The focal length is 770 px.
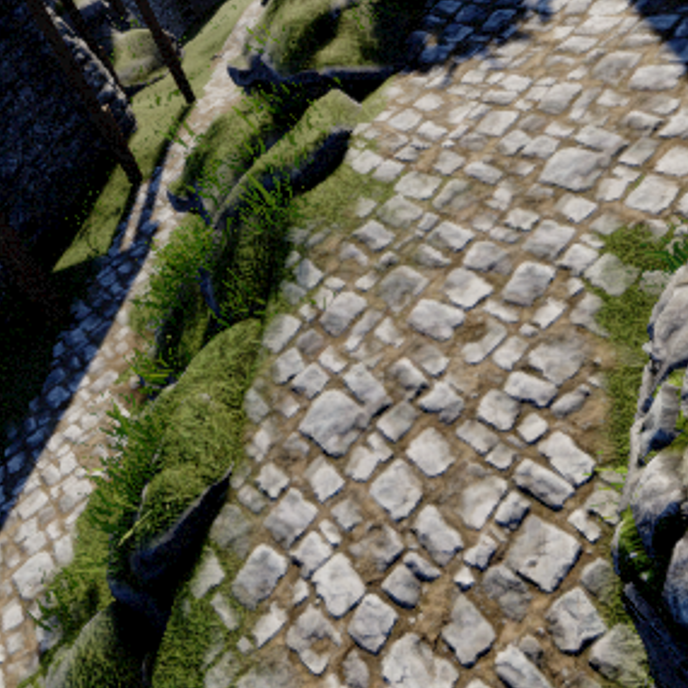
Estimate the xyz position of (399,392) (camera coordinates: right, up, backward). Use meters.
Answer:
(0.39, -0.31, -5.70)

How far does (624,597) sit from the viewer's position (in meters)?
3.15

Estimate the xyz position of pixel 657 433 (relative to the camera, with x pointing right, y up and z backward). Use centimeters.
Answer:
(111, -30, -289)

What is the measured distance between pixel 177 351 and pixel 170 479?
8.06 feet

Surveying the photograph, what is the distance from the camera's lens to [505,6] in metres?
8.33

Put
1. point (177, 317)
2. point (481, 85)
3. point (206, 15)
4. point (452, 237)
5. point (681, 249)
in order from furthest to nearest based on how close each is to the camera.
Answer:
point (206, 15)
point (177, 317)
point (481, 85)
point (452, 237)
point (681, 249)

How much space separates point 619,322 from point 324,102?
174 inches

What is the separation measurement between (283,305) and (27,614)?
161 inches

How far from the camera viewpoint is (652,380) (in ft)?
10.8

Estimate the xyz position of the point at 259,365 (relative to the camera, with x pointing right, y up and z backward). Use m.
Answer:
(-0.71, -0.14, -6.38)

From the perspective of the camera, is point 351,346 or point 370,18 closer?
point 351,346

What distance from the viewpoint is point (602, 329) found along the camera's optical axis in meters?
5.34

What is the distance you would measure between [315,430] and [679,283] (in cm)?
311

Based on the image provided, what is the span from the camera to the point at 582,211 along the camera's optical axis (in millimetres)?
5953

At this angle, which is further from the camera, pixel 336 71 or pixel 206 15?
pixel 206 15

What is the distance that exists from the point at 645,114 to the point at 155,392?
5.50 m

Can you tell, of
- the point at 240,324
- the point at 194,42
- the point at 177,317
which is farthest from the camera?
the point at 194,42

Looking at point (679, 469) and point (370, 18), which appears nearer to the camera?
point (679, 469)

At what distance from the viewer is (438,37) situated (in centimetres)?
857

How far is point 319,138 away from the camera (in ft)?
25.1

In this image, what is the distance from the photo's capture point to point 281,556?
5.35 meters

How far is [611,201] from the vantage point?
5.87 meters

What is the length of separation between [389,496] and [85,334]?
24.5 feet
